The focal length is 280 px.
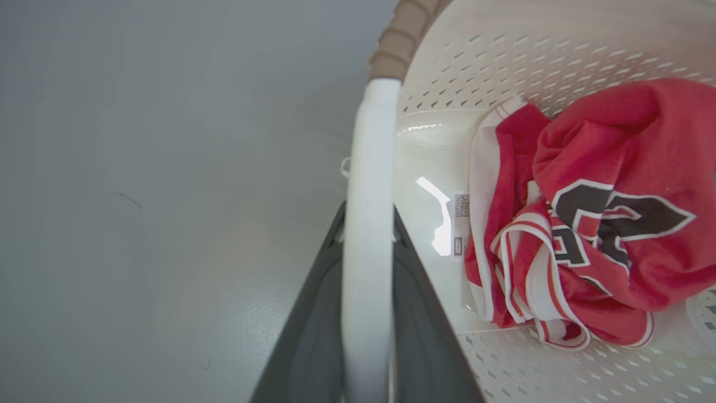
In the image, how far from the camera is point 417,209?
0.220 meters

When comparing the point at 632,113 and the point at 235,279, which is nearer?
the point at 632,113

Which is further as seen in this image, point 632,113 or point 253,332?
point 253,332

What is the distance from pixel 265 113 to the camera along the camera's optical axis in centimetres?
22.9

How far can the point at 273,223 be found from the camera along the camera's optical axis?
0.234 meters

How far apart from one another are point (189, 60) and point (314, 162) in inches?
5.36

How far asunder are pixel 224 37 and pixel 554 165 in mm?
262

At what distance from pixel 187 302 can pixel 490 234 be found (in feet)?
0.822

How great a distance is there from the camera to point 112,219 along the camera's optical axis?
222mm

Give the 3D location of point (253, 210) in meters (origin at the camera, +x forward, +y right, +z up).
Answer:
(0.233, -0.090, -0.007)

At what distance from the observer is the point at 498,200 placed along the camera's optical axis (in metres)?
0.183

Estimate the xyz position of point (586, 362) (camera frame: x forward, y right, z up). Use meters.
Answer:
(0.188, 0.163, -0.115)

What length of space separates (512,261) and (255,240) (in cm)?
19.7

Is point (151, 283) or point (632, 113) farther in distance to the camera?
point (151, 283)

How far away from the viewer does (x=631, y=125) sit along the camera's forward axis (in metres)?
0.131

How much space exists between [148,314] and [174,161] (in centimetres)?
13.4

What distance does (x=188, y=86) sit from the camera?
0.222m

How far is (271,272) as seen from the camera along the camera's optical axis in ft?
0.769

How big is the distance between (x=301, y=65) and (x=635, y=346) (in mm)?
333

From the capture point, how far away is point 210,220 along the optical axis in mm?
231

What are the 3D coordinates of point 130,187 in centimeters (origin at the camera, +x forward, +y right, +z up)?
(22.2, -19.2, 1.2)
